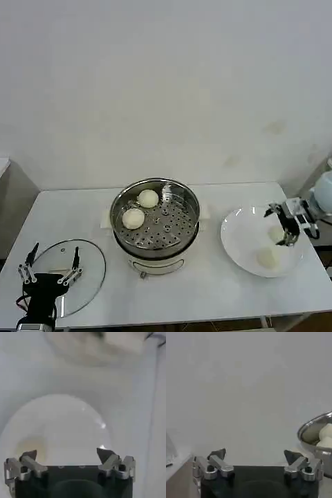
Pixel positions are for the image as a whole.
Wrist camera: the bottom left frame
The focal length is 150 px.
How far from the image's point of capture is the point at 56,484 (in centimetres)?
10.8

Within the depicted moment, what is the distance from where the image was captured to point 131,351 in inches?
11.00

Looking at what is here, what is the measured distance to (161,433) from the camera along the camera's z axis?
0.528 m

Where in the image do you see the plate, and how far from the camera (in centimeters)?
(60, 427), 40.0 centimeters

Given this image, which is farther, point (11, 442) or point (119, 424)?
point (119, 424)

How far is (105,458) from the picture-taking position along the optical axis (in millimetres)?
163

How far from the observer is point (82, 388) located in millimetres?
444

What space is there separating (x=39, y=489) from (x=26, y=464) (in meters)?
0.030

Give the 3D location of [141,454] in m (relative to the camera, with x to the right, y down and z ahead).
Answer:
(0.200, 0.136, 0.538)

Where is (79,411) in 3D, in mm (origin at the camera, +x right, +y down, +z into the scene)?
(-10, -8, 421)

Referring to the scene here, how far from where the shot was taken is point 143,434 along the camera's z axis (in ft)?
1.786

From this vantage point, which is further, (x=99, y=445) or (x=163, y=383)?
(x=163, y=383)

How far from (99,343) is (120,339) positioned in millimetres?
55

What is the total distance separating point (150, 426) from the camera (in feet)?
1.846

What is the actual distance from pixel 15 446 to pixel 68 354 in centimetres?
27.7

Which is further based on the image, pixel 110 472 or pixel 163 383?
pixel 163 383

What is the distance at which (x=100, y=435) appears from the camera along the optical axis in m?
0.451

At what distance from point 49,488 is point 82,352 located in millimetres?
331
